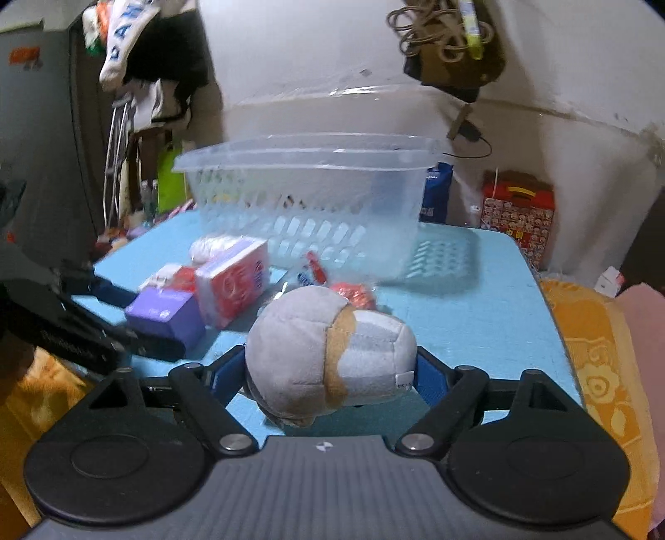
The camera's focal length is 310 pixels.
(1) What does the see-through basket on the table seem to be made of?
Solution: It seems to be made of translucent plastic.
(2) In this picture, how far from the camera is pixel x=250, y=363? Round it.
Solution: 11 centimeters
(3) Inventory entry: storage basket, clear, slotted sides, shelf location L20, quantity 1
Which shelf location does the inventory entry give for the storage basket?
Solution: The shelf location given is L20.
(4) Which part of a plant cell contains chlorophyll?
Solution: The chloroplasts
(5) Could you figure out which of the grey-white plush toy near x=328, y=357 and the red patterned box near x=518, y=212 is farther away?
Solution: The red patterned box
(6) What distance is pixel x=332, y=481 from the camera at? Round it.
Solution: 5 centimeters
(7) For this image, is pixel x=517, y=218 less than 200 centimeters away from the camera?
Solution: Yes
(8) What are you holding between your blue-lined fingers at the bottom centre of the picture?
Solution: A grey and white plush object
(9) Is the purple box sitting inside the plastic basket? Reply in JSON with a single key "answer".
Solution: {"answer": "no"}
